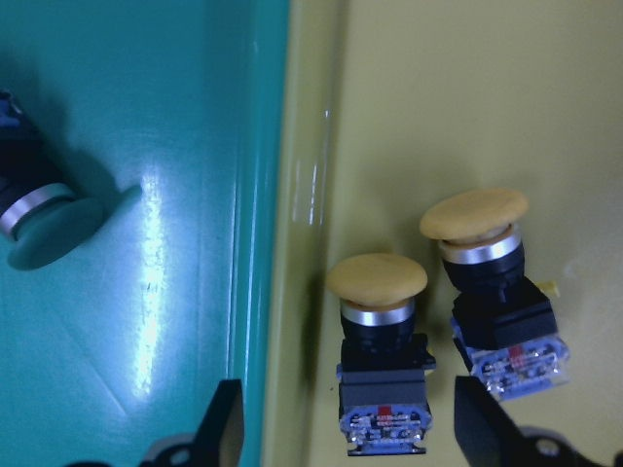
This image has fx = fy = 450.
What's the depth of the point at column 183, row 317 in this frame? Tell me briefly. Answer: 202 mm.
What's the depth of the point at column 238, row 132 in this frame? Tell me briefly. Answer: 179 mm.
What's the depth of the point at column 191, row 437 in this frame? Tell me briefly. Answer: 215 mm.
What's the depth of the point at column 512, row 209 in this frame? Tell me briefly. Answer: 155 mm.
